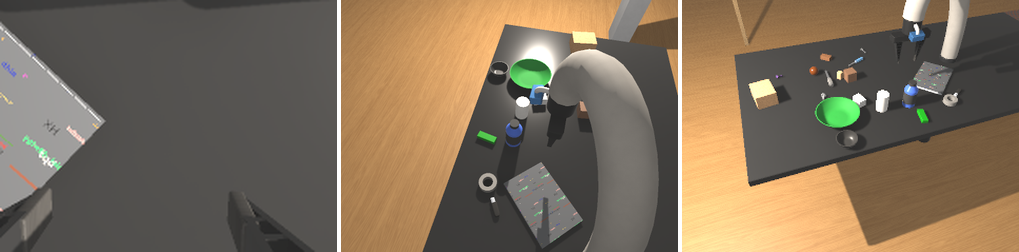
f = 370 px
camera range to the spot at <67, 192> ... 28 cm
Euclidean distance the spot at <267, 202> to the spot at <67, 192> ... 15 cm
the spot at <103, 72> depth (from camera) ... 26 cm
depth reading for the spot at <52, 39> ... 25 cm
